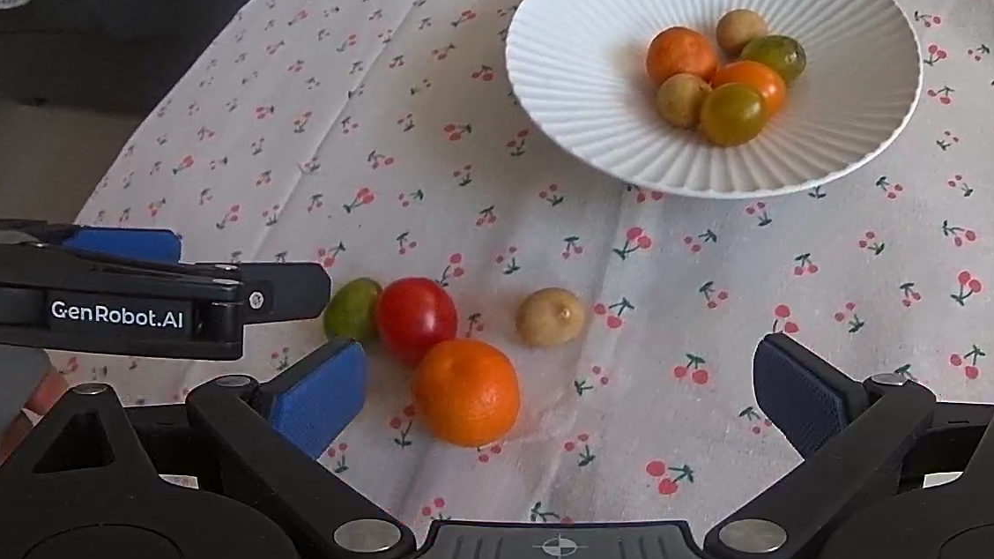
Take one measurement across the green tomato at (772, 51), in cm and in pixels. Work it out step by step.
Physical size ≈ 3.1 cm
Endpoints: (752, 40), (804, 69)
Size in the image = √((804 - 752)² + (69 - 40)²) = 60 px
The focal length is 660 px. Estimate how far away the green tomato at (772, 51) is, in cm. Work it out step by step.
Depth = focal length · physical size / size in the image = 660 · 3.1 / 60 = 34.1 cm
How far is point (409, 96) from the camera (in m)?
0.404
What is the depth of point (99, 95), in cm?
100.2
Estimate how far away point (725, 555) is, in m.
0.055
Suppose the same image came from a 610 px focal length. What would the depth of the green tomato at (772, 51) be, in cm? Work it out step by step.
Depth = focal length · physical size / size in the image = 610 · 3.1 / 60 = 31.5 cm
